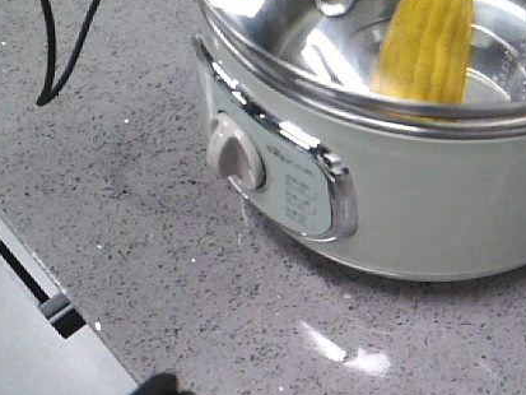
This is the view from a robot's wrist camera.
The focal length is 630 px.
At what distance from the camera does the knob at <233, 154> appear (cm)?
29.5 cm, roughly.
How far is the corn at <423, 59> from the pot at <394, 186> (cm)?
approx 9.1 cm
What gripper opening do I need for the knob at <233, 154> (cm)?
I'd estimate 3.5 cm.
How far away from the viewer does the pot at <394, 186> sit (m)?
Roughly 0.263 m.
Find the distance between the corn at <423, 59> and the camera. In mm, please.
I'd estimate 318 mm.
